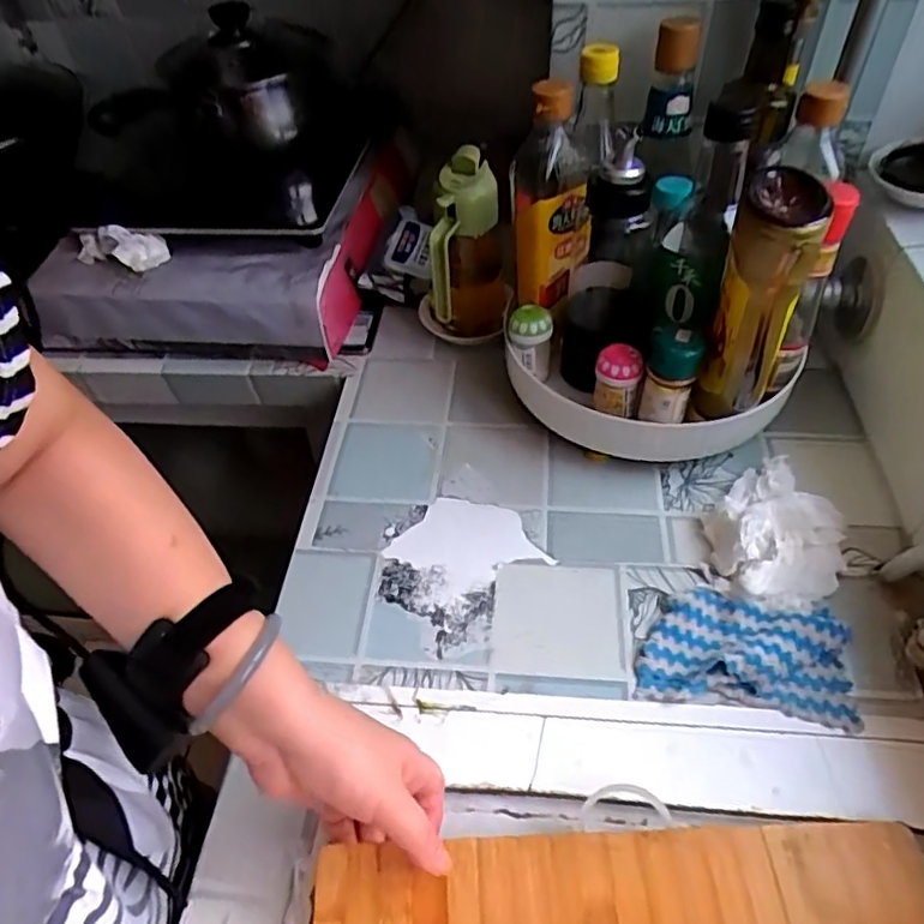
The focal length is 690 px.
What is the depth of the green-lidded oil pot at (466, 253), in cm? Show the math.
Endpoints: (464, 144), (469, 337)
Actual size ≈ 18.7 cm
Size in pixels = √((469 - 464)² + (337 - 144)²) = 193 px
Depth = focal length · actual size / size in pixels = 690 · 18.7 / 193 = 66.9 cm
